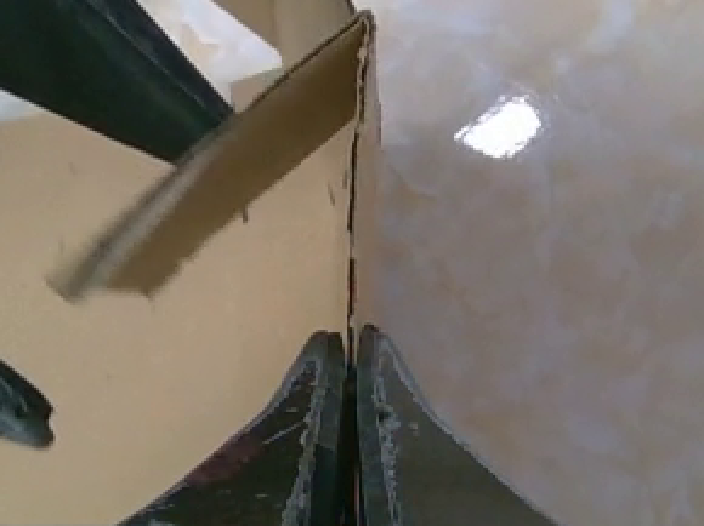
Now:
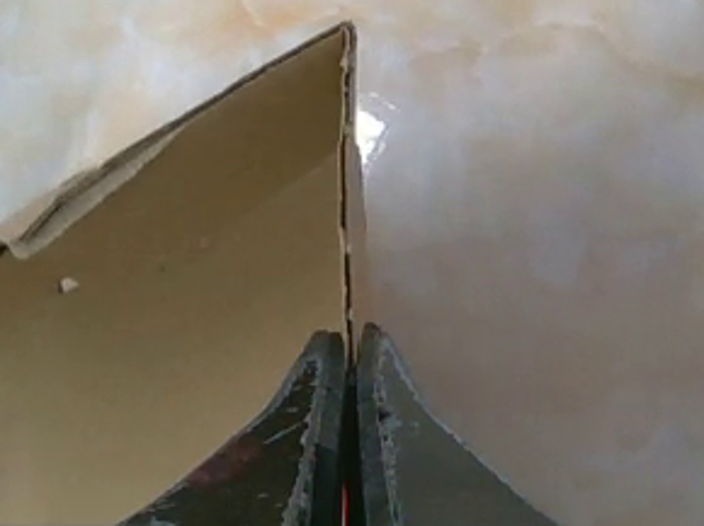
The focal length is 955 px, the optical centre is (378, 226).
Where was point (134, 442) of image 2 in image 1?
[626, 478]
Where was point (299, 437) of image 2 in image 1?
on the gripper
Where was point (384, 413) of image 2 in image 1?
on the gripper
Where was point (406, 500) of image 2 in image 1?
on the gripper
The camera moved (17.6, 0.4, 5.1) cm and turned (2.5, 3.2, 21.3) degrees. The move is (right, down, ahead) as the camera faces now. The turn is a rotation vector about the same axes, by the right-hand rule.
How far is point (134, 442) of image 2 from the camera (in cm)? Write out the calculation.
In image 1: (626, 478)
Lens distortion: small
With the camera's turn undone = (626, 478) rotated by (-2.5, -3.2, -21.3) degrees = (655, 420)
Parallax in x = 655 - 134 = 521 px
Pixels from centre = 655 - 378 = 277 px
Depth = (focal length × move right - pixels from centre × move ahead) / parallax = (955 × 17.6 - 277 × 5.1) / 521 = (16808 - 1412.7) / 521 = 15395.3 / 521 = 29.5 cm
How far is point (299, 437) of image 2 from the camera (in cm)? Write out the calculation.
In image 1: it moves with the camera, so can't triangulate
Estimated depth ≈ 10.0 cm
